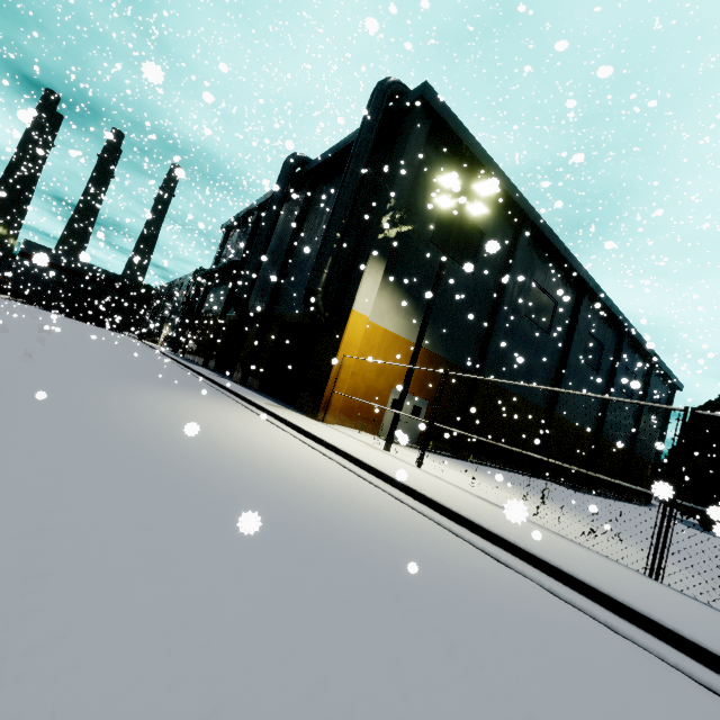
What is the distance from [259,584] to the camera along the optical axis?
2865mm

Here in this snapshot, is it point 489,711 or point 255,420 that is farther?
point 255,420

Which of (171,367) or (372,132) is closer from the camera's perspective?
(372,132)

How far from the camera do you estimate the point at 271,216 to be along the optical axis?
2458 centimetres

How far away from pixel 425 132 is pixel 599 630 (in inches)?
740

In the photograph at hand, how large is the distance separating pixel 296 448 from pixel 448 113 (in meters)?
16.9

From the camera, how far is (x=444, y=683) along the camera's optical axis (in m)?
2.42

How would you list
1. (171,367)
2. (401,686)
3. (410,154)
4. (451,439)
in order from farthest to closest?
(171,367) > (451,439) > (410,154) > (401,686)

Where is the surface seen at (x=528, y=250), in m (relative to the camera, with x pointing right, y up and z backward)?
(11.15, 7.27, -23.88)

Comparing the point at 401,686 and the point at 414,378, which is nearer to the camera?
the point at 401,686

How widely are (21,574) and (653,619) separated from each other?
6.08 m

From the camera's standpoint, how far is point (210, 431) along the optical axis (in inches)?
311

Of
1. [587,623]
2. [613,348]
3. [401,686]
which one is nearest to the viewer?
[401,686]

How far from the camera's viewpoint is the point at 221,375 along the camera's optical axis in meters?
26.6

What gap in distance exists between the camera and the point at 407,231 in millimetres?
17516

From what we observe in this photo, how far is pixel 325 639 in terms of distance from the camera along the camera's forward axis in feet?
8.15

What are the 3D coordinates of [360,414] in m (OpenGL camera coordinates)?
(0.03, -2.56, -16.92)

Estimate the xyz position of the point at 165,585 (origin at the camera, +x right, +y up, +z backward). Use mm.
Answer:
(-1351, -1570, -2506)

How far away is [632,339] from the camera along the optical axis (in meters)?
35.1

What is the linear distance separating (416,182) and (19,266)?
82.1 m

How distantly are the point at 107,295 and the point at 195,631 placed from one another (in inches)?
2776

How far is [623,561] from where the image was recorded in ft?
22.0

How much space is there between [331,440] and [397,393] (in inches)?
338
